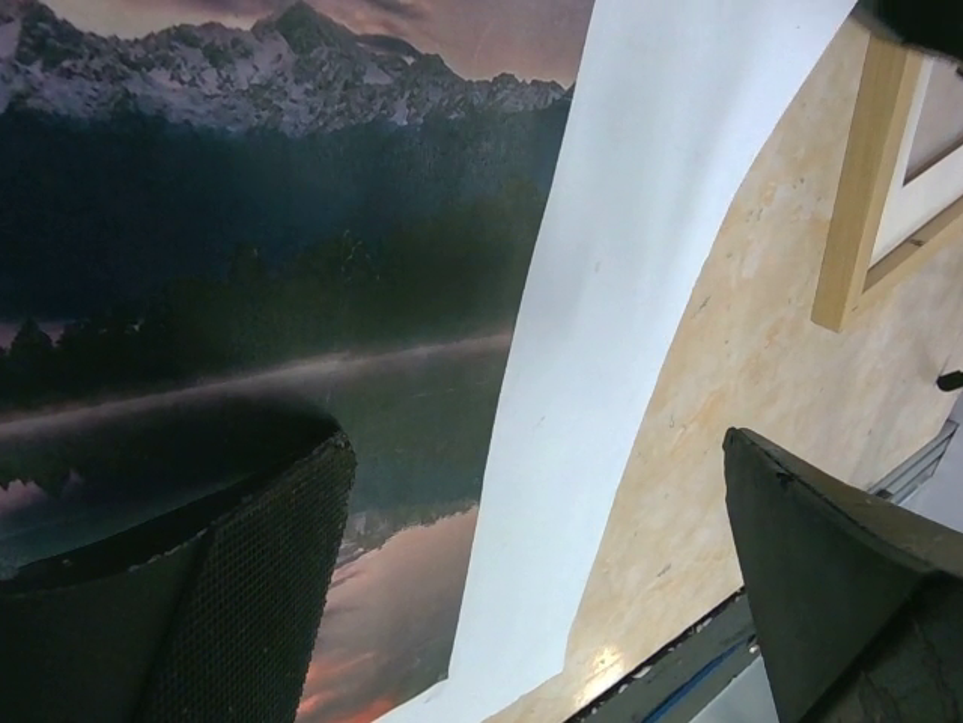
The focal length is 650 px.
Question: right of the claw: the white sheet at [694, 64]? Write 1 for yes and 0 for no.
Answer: 1

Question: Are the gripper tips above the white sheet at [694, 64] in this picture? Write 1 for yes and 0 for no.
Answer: 0

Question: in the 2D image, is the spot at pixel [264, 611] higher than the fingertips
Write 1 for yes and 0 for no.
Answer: 0

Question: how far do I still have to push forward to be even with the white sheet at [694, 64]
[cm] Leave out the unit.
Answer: 9.5

